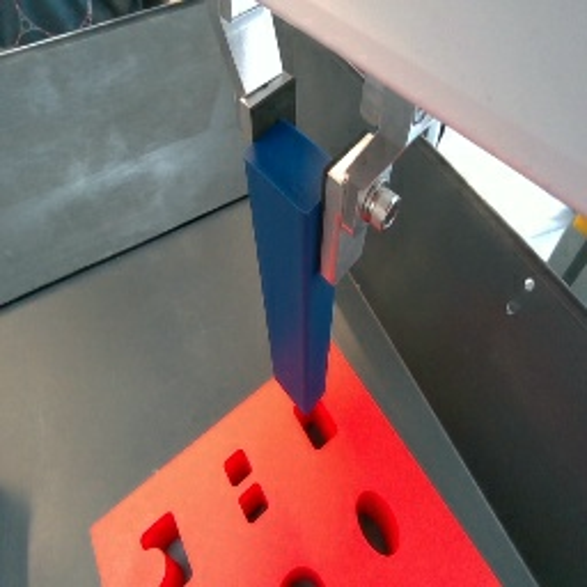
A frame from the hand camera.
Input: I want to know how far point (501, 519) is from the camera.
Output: 306 millimeters.
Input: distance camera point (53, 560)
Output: 307 millimeters.
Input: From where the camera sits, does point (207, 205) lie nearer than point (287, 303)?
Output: No.
